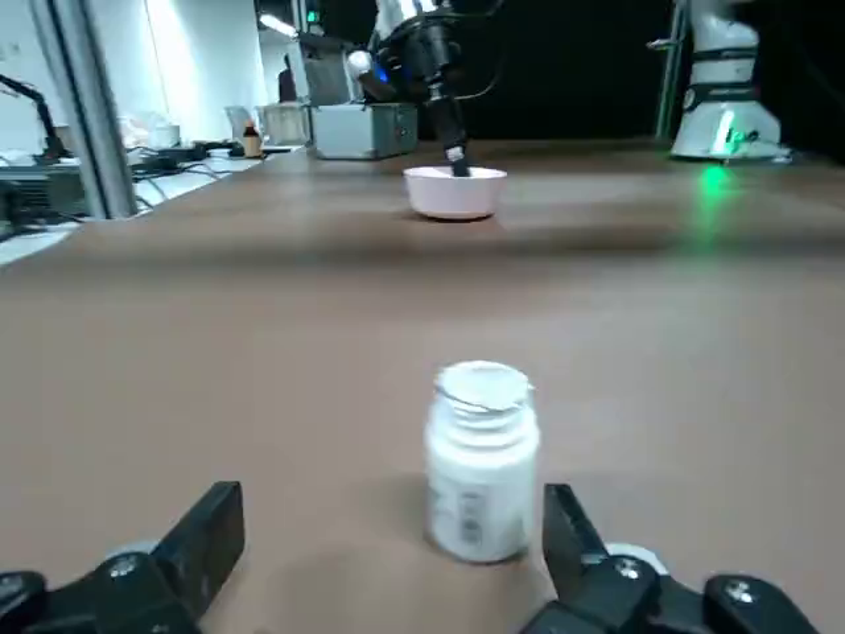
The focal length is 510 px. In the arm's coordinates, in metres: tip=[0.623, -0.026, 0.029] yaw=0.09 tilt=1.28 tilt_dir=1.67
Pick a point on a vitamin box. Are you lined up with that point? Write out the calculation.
Vitamin box: at (482, 462)
Spot straight below the gripper: (403, 549)
Error right in the image ≈ 0.026 m
Error up in the image ≈ -0.005 m (measured in the arm's xy plane; from this camera angle, the point appears above the landing spot)
Image right, in the arm's axes = (cos(yaw), sin(yaw)) = (cos(0.09), sin(0.09)) = (0.996, 0.090)
Image up, in the arm's axes = (-sin(yaw), cos(yaw)) = (-0.090, 0.996)
Move = error right × image right + error up × image up = 0.026 × (0.996, 0.090) + (-0.005) × (-0.090, 0.996) = (0.026, -0.003) m
Target = tip + move = (0.623, -0.026) + (0.026, -0.003) = (0.649, -0.029) m
Length of the move = √(0.026² + (-0.003)²) = 0.026 m
Lined up (within 0.02 m)? 0.026 ≥ 0.02, so no
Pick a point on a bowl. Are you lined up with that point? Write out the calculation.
Bowl: at (456, 192)
Spot straight below the gripper: (403, 549)
Error right in the image ≈ 0.038 m
Error up in the image ≈ 0.444 m
Image right, in the arm's axes = (cos(yaw), sin(yaw)) = (cos(0.09), sin(0.09)) = (0.996, 0.090)
Image up, in the arm's axes = (-sin(yaw), cos(yaw)) = (-0.090, 0.996)
Move = error right × image right + error up × image up = 0.038 × (0.996, 0.090) + 0.444 × (-0.090, 0.996) = (-0.002, 0.446) m
Target = tip + move = (0.623, -0.026) + (-0.002, 0.446) = (0.621, 0.420) m
Length of the move = √((-0.002)² + 0.446²) = 0.446 m
Lined up (within 0.02 m)? 0.446 ≥ 0.02, so no
